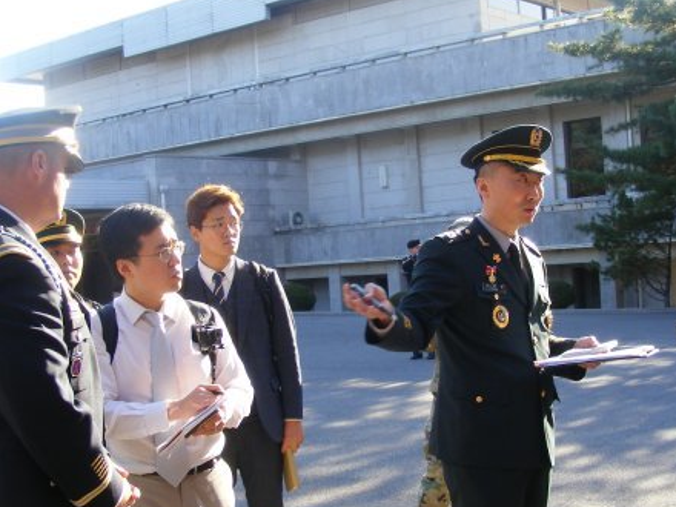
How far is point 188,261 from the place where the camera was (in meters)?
28.8

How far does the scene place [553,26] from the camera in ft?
89.2

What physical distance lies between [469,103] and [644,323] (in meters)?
11.7

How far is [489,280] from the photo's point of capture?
3710 millimetres

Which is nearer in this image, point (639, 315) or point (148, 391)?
point (148, 391)

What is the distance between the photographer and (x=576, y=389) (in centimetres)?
1103

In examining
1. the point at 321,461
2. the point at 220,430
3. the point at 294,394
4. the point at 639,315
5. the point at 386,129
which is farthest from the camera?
the point at 386,129

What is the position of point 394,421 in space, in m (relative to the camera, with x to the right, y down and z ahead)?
(0.57, 1.72, 9.60)

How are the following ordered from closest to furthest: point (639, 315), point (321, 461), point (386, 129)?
point (321, 461) → point (639, 315) → point (386, 129)

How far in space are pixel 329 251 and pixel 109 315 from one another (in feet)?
93.2

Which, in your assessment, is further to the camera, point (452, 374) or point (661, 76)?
point (661, 76)

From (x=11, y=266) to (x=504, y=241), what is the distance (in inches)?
79.2

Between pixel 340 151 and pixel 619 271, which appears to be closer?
pixel 619 271

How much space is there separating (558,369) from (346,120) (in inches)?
1119

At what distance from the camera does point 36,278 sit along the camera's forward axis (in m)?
2.67

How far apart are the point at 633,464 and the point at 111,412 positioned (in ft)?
16.6

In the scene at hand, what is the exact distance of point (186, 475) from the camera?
3.58 m

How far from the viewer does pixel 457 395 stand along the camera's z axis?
3.70 m

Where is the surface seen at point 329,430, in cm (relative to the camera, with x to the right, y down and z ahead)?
(-8, 177, 939)

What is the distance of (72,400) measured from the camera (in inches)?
104

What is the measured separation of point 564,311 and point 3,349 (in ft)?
74.6

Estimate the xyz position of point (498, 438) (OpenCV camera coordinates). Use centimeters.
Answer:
(61, 71, 359)

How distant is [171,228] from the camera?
3679 mm
